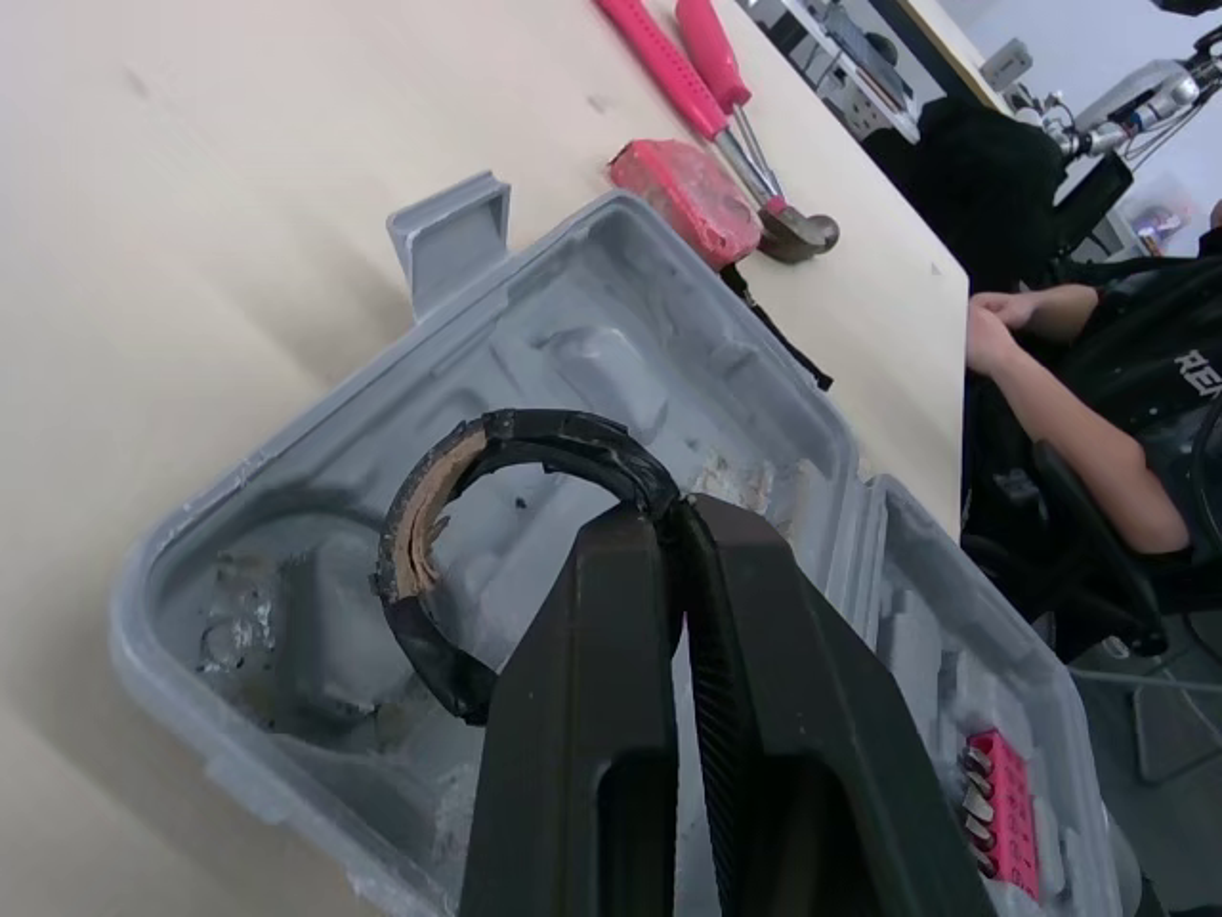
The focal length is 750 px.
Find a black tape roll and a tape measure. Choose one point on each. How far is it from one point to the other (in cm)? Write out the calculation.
Black tape roll: pixel (556, 434), depth ≈ 9.7 cm
Tape measure: pixel (688, 197), depth ≈ 26.8 cm
Gap in the image plane ≈ 9.8 cm
Depth gap = 26.8 − 9.7 = 17.1 cm
Straight-line distance = √(gap in the image plane² + depth gap²) = √(9.8² + 17.1²) = 19.7 cm
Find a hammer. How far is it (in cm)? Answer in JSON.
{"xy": [795, 232], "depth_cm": 33.8}
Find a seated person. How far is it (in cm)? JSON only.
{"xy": [1072, 419], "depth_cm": 83.2}
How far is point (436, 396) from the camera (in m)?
0.150
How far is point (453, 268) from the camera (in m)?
0.160
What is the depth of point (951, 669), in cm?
21.2
